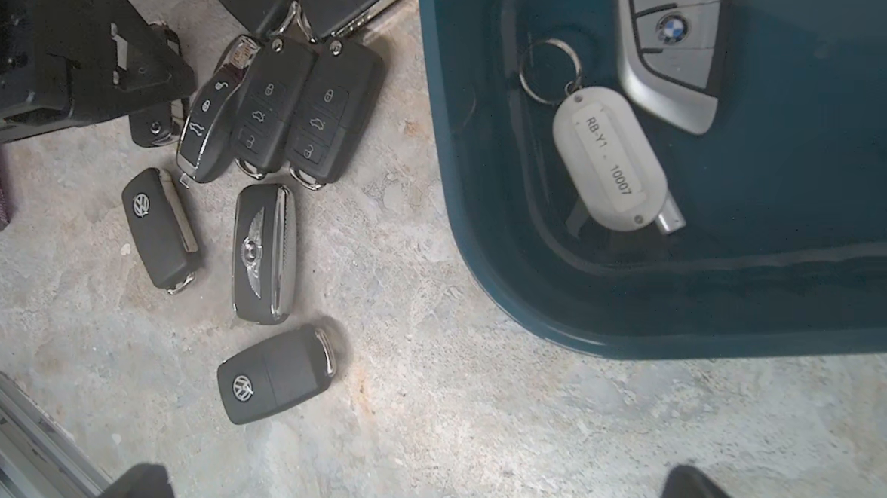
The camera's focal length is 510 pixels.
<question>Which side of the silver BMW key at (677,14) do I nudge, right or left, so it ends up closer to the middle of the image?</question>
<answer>Right.</answer>
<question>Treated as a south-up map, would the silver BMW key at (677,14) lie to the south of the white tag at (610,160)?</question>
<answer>Yes.</answer>
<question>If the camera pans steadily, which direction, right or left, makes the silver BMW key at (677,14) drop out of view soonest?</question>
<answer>Left.</answer>
